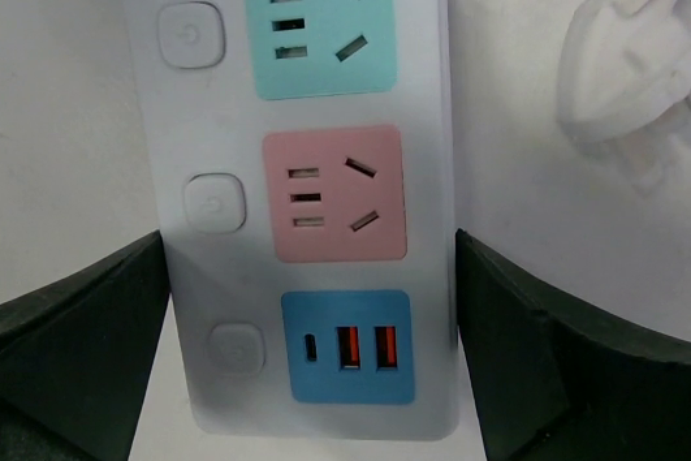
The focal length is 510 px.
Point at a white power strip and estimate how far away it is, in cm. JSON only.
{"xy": [288, 29], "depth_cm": 11.7}
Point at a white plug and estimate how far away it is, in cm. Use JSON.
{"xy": [635, 67], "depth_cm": 12.2}
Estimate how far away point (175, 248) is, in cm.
13.3
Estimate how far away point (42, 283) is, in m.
0.211
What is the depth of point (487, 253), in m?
0.125
